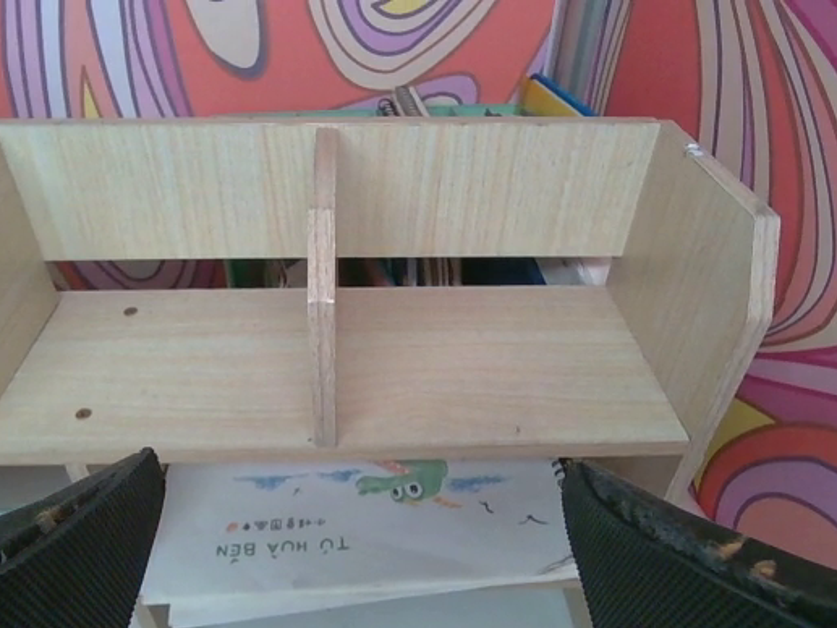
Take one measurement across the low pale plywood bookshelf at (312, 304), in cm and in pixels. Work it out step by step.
Real size ~ 18.2 cm
Endpoints: (311, 458), (315, 122)
Size in pixels = sqrt((315 - 311)**2 + (458 - 122)**2) = 336 px
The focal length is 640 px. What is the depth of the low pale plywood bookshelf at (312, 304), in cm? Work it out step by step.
Depth = focal length * real size / size in pixels = 640 * 18.2 / 336 = 34.7 cm
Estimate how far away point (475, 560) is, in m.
0.402
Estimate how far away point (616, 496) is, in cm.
12.1
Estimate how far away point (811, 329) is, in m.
0.400
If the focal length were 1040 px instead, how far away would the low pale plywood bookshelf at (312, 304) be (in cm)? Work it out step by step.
Depth = focal length * real size / size in pixels = 1040 * 18.2 / 336 = 56.3 cm
